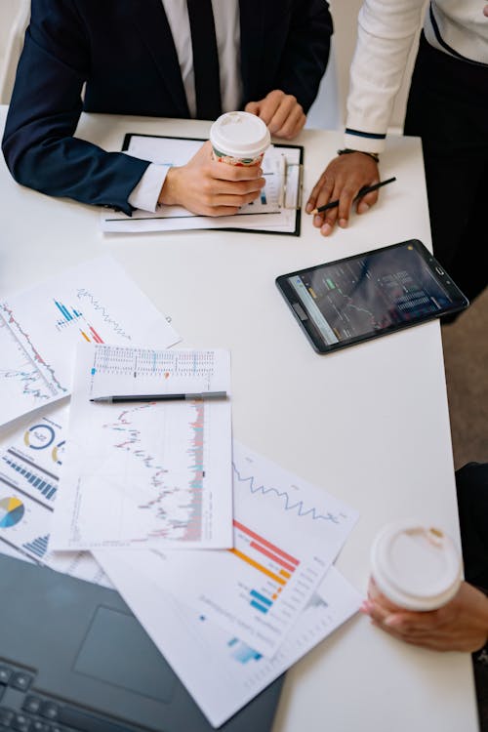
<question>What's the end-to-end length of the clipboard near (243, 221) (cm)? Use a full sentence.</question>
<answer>The real-world length of the clipboard near (243, 221) comes to approximately 30.3 cm.</answer>
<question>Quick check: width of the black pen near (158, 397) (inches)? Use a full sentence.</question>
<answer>The breadth of the black pen near (158, 397) is about 0.3 in.</answer>
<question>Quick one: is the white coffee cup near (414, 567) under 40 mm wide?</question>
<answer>no</answer>
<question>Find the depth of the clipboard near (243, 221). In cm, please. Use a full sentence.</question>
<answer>The z-distance from the camera to the clipboard near (243, 221) is 126.9 cm.</answer>
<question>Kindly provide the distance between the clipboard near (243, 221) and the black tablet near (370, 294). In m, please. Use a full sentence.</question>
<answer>The distance from the clipboard near (243, 221) to the black tablet near (370, 294) is 0.226 m.</answer>
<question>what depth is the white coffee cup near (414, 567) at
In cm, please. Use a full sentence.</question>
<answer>From the viewpoint of this photo, the white coffee cup near (414, 567) is 90.0 cm away.</answer>
